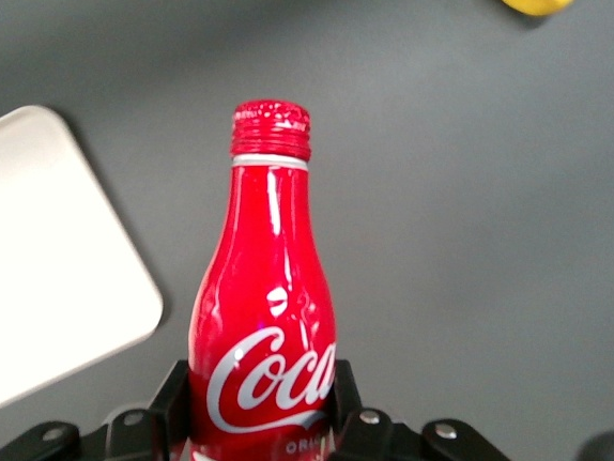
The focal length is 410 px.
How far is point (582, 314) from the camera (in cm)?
47.7
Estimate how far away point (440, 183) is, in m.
0.45
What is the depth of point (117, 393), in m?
0.47
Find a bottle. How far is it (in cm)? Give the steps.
Position in the image: (262, 323)
Edge pixels: (197, 297), (329, 297)
Size in pixels = 329 - 197 = 132 px
Actual size ≈ 4.2 cm
Depth = focal length · actual size / size in pixels = 410 · 4.2 / 132 = 13.0 cm
